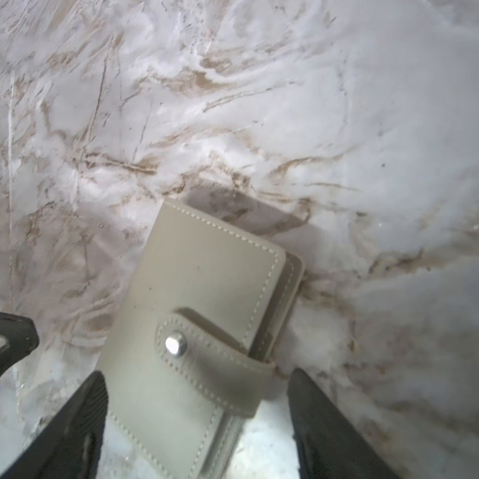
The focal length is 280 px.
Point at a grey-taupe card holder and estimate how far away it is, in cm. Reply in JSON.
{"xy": [185, 366], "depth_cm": 11.5}
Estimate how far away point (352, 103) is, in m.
0.13
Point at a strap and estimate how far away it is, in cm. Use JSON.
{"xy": [230, 378], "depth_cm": 10.7}
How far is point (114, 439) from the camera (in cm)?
15.6
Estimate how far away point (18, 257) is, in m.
0.25
